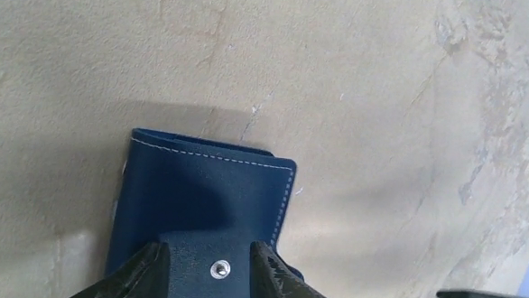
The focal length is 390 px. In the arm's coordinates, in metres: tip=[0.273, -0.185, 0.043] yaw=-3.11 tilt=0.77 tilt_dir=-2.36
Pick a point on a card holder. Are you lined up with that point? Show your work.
Card holder: pixel (205, 192)
Where the gripper would land, going straight down: (180, 230)
Gap right in the image ≈ 0.012 m
Gap up in the image ≈ 0.015 m
Image right, in the arm's axes = (cos(yaw), sin(yaw)) = (cos(-3.11), sin(-3.11)) = (-1.000, -0.032)
Image up, in the arm's axes = (-sin(yaw), cos(yaw)) = (0.032, -1.000)
Move = gap right × image right + gap up × image up = 0.012 × (-1.000, -0.032) + 0.015 × (0.032, -1.000) = (-0.012, -0.015) m
Target = tip + move = (0.273, -0.185) + (-0.012, -0.015) = (0.261, -0.200) m
Length of the move = √((-0.012)² + (-0.015)²) = 0.019 m
Lined up (within 0.02 m)? 0.019 < 0.02, so yes
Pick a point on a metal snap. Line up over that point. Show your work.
Metal snap: pixel (221, 267)
Where the gripper would land, going straight down: (180, 230)
Gap right in the image ≈ 0.020 m
Gap up in the image ≈ -0.025 m
Image right, in the arm's axes = (cos(yaw), sin(yaw)) = (cos(-3.11), sin(-3.11)) = (-1.000, -0.032)
Image up, in the arm's axes = (-sin(yaw), cos(yaw)) = (0.032, -1.000)
Move = gap right × image right + gap up × image up = 0.020 × (-1.000, -0.032) + (-0.025) × (0.032, -1.000) = (-0.021, 0.024) m
Target = tip + move = (0.273, -0.185) + (-0.021, 0.024) = (0.252, -0.161) m
Length of the move = √((-0.021)² + 0.024²) = 0.032 m
Lined up already (within 0.02 m)? 0.032 ≥ 0.02, so no
